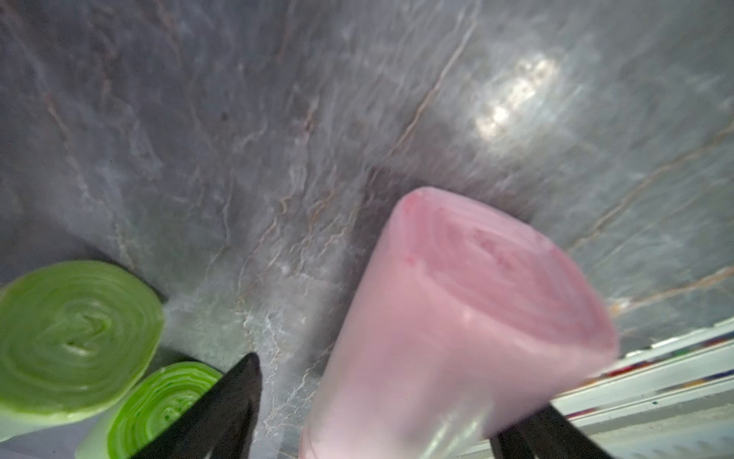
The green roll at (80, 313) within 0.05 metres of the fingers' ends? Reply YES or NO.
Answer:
NO.
